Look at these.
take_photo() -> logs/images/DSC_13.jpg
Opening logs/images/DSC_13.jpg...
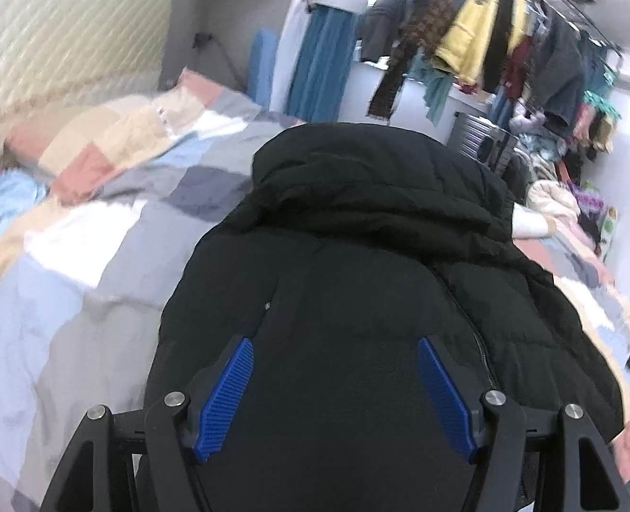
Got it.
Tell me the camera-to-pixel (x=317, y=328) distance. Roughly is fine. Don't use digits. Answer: twenty-four centimetres
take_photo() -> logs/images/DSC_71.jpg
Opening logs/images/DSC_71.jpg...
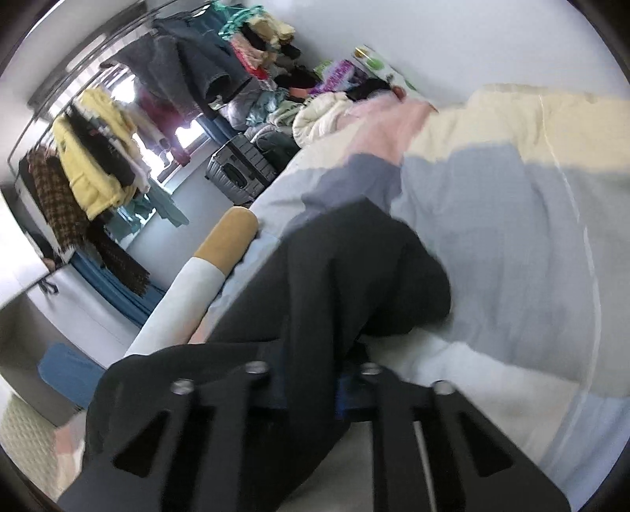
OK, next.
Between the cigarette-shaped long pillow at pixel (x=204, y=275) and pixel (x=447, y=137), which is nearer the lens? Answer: pixel (x=447, y=137)
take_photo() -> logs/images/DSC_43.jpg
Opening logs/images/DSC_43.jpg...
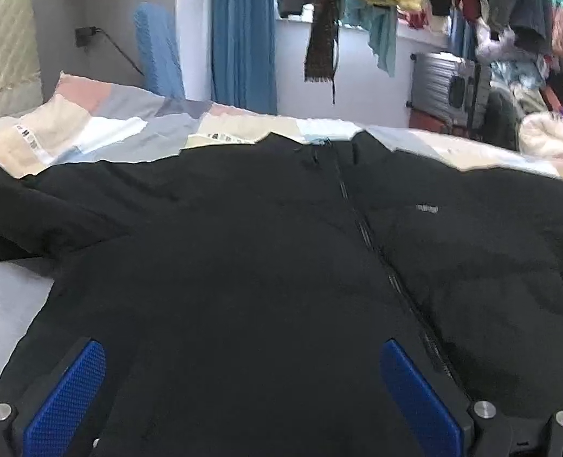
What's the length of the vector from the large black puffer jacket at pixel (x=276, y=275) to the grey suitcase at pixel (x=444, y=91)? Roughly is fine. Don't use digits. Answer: one hundred ninety-three centimetres
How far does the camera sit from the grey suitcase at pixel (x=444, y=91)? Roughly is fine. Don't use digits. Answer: one hundred sixty-nine centimetres
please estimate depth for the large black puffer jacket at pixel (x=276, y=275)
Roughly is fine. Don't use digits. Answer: twenty-six centimetres
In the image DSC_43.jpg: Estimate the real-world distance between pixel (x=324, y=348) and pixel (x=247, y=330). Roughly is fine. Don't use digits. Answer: five centimetres
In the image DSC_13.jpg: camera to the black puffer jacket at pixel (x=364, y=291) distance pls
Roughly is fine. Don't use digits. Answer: twenty-nine centimetres
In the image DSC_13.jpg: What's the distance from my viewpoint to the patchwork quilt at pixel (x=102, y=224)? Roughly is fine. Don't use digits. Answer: thirty-three centimetres
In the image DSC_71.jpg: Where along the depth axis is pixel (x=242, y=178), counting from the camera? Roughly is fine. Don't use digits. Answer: one hundred forty-three centimetres
